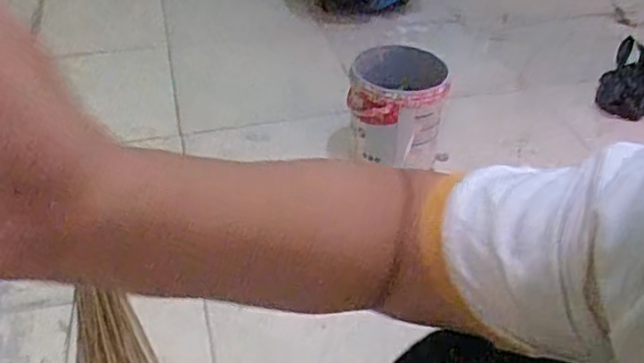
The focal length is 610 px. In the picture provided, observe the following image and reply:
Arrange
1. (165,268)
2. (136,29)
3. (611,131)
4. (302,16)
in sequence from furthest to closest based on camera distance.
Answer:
(302,16) → (136,29) → (611,131) → (165,268)

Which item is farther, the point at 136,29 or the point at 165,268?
the point at 136,29

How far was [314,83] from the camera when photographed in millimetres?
1469

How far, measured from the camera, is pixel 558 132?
4.484 feet

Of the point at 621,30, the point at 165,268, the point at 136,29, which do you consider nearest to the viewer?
the point at 165,268

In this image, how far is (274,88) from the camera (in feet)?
4.916

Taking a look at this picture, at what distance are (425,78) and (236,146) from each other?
0.445 meters

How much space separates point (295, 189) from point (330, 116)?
3.533 feet

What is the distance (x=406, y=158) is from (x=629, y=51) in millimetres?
684

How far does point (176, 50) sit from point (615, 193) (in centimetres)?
147.8

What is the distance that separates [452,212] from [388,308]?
91 mm

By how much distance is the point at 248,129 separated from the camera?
54.40 inches

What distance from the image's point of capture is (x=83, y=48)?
169.0 centimetres

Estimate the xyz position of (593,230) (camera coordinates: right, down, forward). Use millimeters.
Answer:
(123, 22, 273)

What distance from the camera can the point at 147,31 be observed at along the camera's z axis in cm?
160.5

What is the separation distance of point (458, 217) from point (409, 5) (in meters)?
1.785

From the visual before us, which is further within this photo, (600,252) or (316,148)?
(316,148)

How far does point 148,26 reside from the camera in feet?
5.223

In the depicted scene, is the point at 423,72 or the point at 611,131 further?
the point at 611,131

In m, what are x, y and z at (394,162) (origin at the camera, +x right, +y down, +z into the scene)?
(0.146, -0.038, 1.233)

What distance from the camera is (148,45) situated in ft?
5.342

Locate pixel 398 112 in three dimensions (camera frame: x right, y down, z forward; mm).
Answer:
(138, -123, 1101)

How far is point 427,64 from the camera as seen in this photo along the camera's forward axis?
1.225 metres
